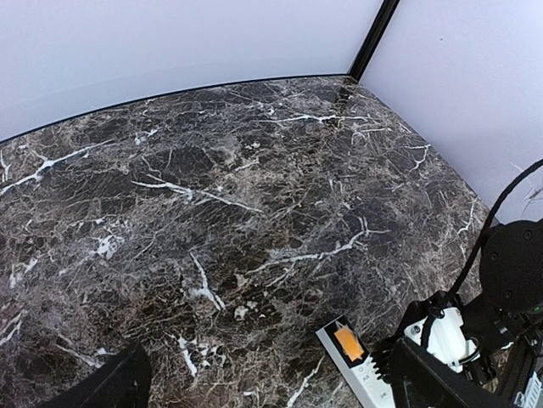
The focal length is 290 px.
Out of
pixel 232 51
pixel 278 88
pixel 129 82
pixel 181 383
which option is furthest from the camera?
pixel 278 88

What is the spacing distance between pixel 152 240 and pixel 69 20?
33.4cm

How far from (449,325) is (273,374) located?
0.17 meters

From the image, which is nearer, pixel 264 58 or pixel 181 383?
pixel 181 383

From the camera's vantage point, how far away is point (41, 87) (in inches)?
13.04

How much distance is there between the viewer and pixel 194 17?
411mm

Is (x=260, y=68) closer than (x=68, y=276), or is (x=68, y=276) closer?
(x=68, y=276)

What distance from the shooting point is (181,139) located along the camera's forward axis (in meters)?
0.41

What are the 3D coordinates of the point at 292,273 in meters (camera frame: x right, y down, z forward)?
(0.031, 0.077, 0.324)

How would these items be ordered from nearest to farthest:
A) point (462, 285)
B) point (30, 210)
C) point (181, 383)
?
point (181, 383) → point (30, 210) → point (462, 285)

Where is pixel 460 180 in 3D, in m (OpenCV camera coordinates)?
(0.458, -0.058, 0.575)

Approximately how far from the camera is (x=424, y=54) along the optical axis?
2.013 feet

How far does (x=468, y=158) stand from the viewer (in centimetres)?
60.5

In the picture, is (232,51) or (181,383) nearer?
(181,383)

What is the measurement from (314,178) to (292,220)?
0.09m

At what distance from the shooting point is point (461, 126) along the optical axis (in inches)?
23.54

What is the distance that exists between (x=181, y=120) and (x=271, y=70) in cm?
28.7

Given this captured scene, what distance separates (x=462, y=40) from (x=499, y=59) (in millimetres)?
104

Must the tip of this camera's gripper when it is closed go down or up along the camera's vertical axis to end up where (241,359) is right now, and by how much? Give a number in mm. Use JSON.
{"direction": "down", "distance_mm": 92}

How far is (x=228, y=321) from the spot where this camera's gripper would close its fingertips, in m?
0.19

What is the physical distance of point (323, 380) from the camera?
25.5 cm

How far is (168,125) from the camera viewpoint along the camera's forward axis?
0.42m

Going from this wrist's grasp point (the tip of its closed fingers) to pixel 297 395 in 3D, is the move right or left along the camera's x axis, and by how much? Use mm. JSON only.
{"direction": "right", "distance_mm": 29}

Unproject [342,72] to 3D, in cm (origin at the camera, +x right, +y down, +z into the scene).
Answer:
(22.9, -38.9, 77.8)

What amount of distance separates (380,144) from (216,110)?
12.88 inches

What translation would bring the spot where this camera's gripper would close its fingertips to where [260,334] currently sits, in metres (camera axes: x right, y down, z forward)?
(-0.007, 0.074, 0.179)

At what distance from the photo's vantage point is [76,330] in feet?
0.72
